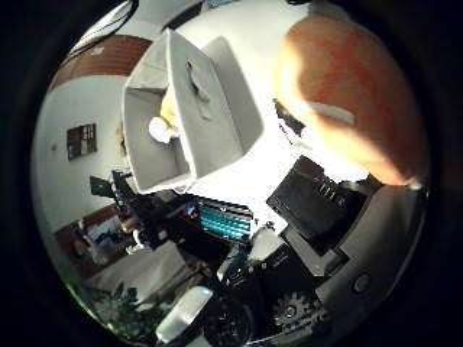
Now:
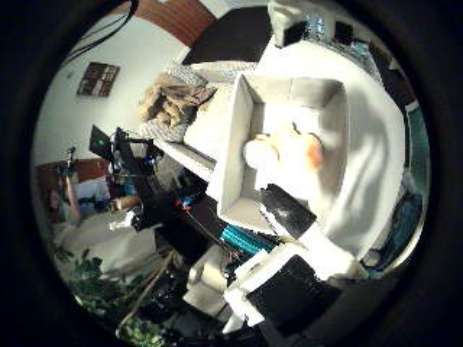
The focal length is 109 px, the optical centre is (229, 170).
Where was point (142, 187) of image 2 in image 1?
[141, 206]
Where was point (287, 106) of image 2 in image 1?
hidden
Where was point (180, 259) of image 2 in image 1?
[207, 267]
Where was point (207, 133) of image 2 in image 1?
hidden
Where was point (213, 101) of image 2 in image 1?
hidden
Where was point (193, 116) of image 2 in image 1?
hidden
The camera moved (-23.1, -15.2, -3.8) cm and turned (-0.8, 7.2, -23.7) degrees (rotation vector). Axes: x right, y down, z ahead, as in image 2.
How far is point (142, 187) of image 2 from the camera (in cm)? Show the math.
Match in image 1: (141, 206)
Lens distortion: too large to triangulate
Depth by eye ≈ 61.0 cm
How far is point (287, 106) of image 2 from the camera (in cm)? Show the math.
Match in image 1: hidden, so can't triangulate
Depth by eye ≈ 28.6 cm
